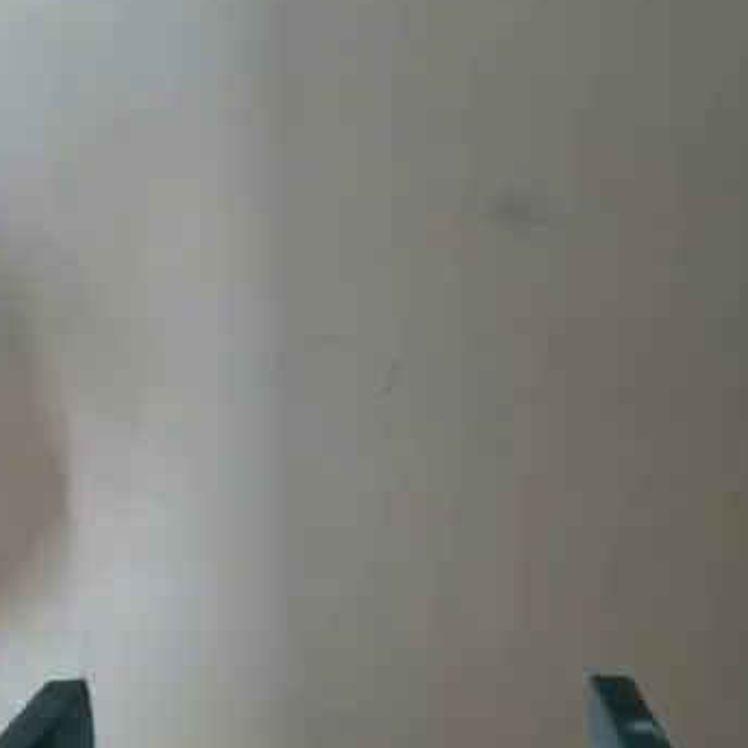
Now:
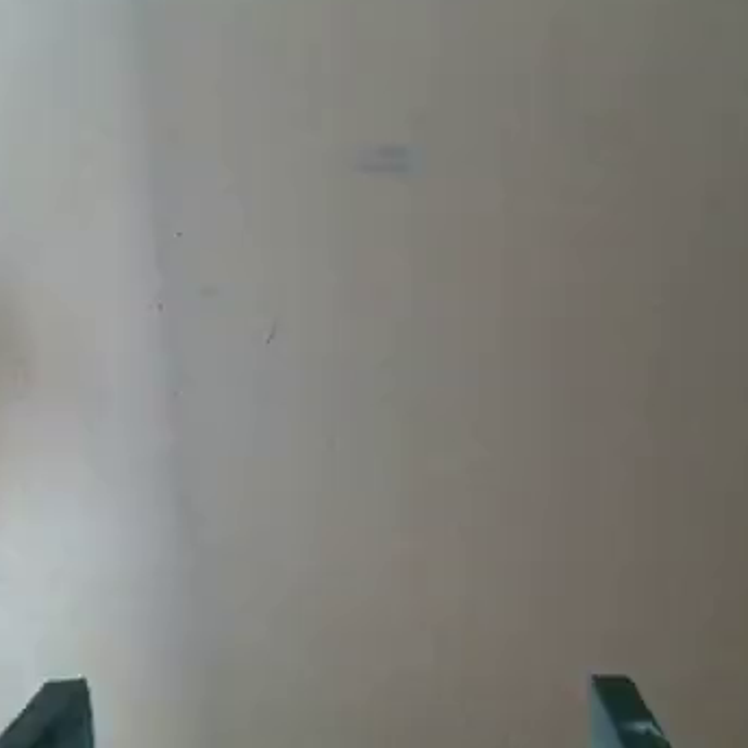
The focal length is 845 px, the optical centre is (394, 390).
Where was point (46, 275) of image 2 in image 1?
[162, 309]
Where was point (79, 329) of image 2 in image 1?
[193, 365]
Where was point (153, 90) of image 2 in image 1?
[276, 122]
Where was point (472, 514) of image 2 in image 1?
[597, 567]
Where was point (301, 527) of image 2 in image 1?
[415, 575]
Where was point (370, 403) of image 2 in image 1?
[492, 448]
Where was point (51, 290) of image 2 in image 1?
[166, 324]
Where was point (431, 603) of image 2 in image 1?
[551, 660]
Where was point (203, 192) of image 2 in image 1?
[324, 226]
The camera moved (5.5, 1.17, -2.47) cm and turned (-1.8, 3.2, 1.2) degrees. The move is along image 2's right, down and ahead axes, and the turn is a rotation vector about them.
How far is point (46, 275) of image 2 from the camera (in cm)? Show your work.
Same point in image 1: (162, 309)
Lens distortion: small
With the camera's turn undone = (162, 309) rotated by (1.8, -3.2, -1.2) degrees = (108, 286)
Shift in x = 108 − 46 = 62 px
Pixels from centre = 108 − 394 = -286 px
Depth = (focal length × move right − pixels from centre × move ahead) / shift = (845 × 5.5 − (-286) × (-2.47)) / 62 = (4647.5 − 706.42) / 62 = 3941.08 / 62 = 63.6 cm
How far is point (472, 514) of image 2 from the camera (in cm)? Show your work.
Same point in image 1: (597, 567)
Lens distortion: small
With the camera's turn undone = (597, 567) rotated by (1.8, -3.2, -1.2) degrees = (550, 534)
Shift in x = 550 − 472 = 78 px
Pixels from centre = 550 − 394 = 156 px
Depth = (focal length × move right − pixels from centre × move ahead) / shift = (845 × 5.5 − 156 × (-2.47)) / 78 = (4647.5 − (-385.32)) / 78 = 5032.82 / 78 = 64.5 cm
